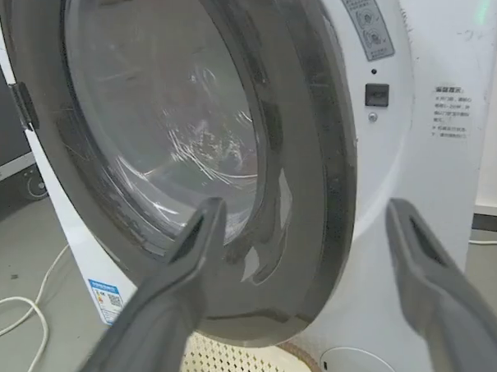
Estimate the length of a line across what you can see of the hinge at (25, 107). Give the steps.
Actual span ≈ 6.1 cm
Edges: (17, 83), (33, 130)
Span in the image = √((33 − 17)² + (130 − 83)²) = 50 px
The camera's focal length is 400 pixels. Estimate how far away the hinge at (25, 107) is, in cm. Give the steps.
Distance from the camera = focal length × actual span ÷ span in the image = 400 × 6.1 ÷ 50 = 48.8 cm
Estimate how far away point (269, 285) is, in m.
0.34
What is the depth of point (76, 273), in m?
0.96
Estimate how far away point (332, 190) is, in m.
0.26
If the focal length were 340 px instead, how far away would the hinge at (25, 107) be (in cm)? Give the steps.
Distance from the camera = focal length × actual span ÷ span in the image = 340 × 6.1 ÷ 50 = 41.5 cm
